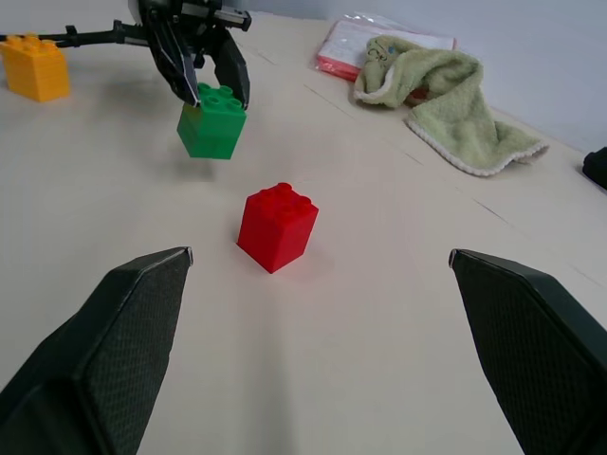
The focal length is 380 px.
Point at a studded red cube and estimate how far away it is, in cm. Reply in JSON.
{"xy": [279, 217], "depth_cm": 20.7}
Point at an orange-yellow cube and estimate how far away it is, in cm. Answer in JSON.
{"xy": [34, 62], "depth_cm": 27.9}
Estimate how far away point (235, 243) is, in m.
0.237
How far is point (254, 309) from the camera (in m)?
0.201
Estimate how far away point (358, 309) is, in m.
0.220
